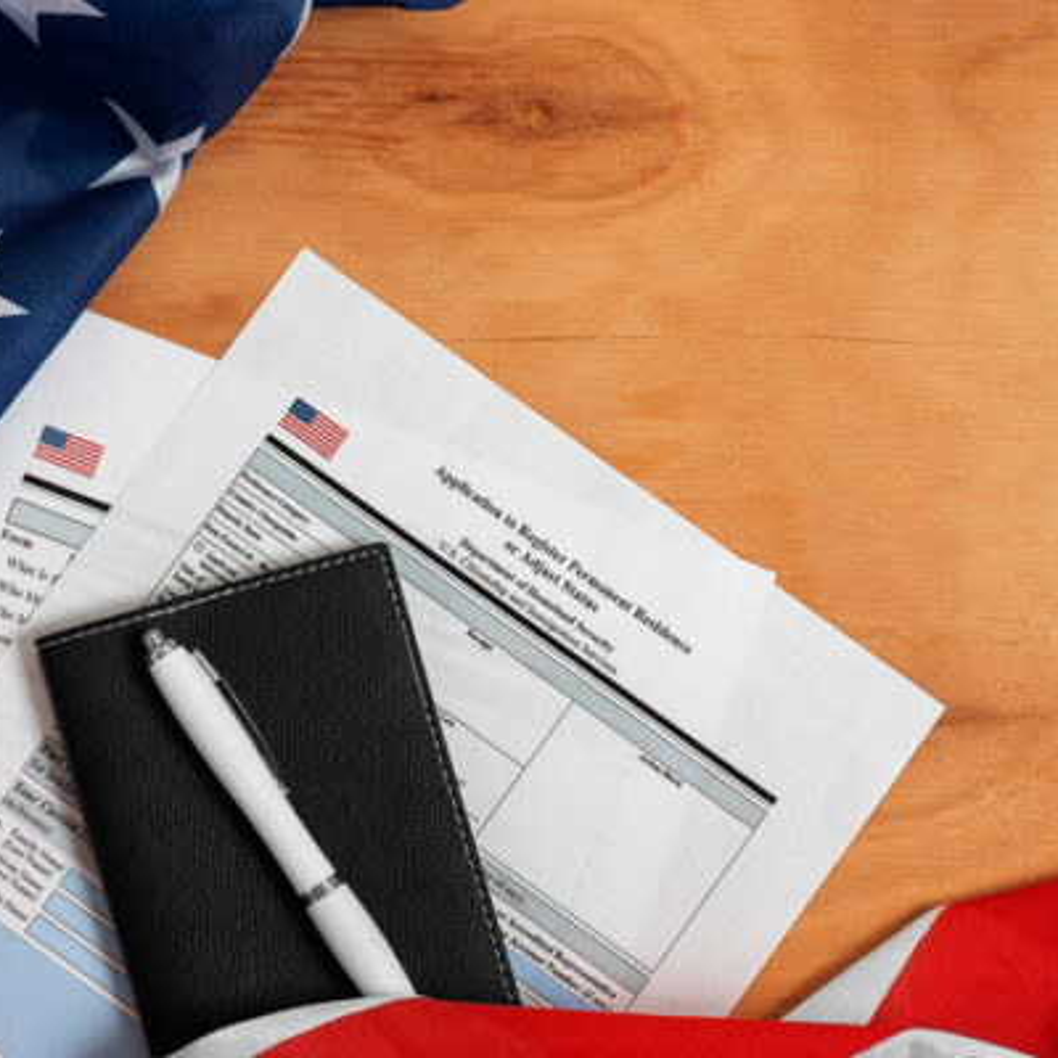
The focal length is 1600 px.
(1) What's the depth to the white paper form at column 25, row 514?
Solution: I'd say 44.2cm.
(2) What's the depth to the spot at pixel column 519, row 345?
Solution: I'd say 44.2cm.
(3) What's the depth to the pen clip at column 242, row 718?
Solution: I'd say 43.1cm.
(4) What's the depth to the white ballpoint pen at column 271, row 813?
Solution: I'd say 42.5cm.
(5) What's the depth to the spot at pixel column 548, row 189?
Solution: I'd say 44.2cm.
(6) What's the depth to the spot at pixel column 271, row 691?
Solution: I'd say 43.3cm.
